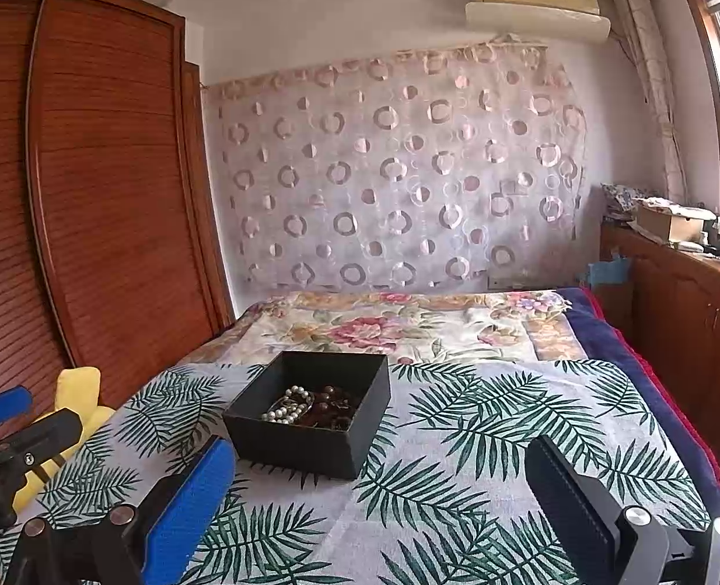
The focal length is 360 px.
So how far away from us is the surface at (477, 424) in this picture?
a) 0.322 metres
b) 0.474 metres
a) 0.322 metres
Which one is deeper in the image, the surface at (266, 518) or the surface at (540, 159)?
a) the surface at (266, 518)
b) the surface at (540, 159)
b) the surface at (540, 159)
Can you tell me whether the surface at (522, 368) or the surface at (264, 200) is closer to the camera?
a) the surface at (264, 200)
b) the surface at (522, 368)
b) the surface at (522, 368)
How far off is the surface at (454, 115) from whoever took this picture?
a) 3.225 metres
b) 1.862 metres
b) 1.862 metres
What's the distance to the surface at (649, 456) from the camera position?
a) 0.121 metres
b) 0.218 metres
b) 0.218 metres
